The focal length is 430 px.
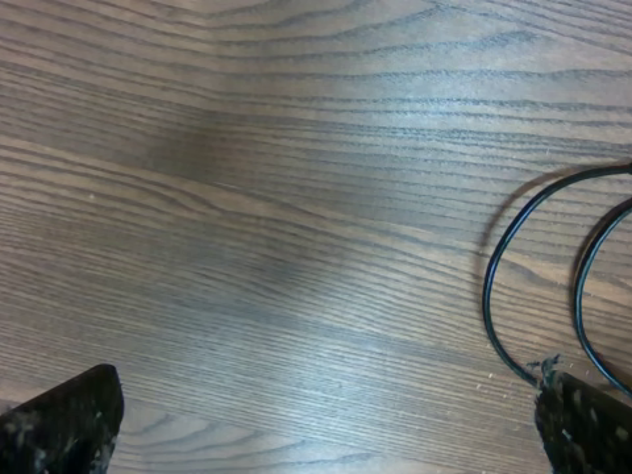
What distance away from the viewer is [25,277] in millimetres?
271

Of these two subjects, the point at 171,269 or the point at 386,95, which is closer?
the point at 386,95

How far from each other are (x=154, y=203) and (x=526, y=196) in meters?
0.219

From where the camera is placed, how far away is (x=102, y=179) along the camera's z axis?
0.252 meters

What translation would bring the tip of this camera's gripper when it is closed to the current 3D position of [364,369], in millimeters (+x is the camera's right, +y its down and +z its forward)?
(29, 53, 186)

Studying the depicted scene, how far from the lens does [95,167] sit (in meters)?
0.250

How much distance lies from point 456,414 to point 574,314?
103 millimetres

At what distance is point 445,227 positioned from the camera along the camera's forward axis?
9.98 inches

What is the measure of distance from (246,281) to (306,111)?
0.108 metres

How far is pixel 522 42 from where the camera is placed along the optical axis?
225mm

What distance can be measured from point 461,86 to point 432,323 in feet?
0.472

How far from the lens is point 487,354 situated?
27.6 centimetres

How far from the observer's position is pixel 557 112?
0.234 m

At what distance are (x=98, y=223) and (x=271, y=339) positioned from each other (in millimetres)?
127

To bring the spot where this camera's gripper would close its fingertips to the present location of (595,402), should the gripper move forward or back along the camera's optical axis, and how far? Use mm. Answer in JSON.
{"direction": "back", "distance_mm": 21}

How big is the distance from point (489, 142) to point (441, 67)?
50mm

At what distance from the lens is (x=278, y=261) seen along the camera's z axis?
263 millimetres

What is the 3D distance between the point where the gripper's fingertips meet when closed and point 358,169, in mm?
169

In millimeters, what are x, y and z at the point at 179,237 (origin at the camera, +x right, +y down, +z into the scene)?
(-82, 0, 261)

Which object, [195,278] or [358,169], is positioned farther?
[195,278]

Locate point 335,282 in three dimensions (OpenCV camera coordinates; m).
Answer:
(0.012, 0.028, 0.265)

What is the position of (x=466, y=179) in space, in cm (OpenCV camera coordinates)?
(8.8, -3.3, 24.6)

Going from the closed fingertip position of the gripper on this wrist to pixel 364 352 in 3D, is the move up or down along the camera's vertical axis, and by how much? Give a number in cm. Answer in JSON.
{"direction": "down", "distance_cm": 4.1}

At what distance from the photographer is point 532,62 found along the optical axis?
228mm
